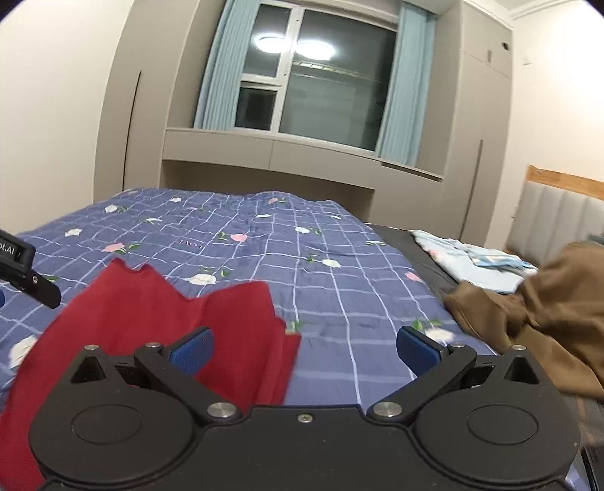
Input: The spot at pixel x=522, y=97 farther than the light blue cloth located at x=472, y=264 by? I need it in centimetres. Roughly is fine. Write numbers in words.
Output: fifty-three centimetres
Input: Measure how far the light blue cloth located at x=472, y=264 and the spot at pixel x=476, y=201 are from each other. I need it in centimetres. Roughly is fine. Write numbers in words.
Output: one hundred twenty-three centimetres
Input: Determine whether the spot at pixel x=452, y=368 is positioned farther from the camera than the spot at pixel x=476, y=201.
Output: nope
